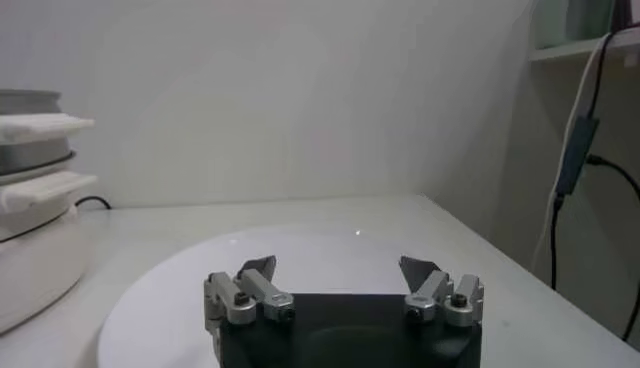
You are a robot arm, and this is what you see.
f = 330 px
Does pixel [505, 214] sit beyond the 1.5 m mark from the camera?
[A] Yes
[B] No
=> [B] No
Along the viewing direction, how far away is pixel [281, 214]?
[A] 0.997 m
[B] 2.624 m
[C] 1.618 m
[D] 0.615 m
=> [D] 0.615 m
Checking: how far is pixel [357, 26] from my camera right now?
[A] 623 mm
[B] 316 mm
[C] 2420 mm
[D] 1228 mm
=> [A] 623 mm
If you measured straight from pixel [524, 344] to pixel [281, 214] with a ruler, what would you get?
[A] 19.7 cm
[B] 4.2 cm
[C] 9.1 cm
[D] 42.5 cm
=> [D] 42.5 cm
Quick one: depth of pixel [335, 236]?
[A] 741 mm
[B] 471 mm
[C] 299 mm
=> [B] 471 mm
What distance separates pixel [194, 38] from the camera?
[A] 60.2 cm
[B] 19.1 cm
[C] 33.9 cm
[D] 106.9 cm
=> [A] 60.2 cm
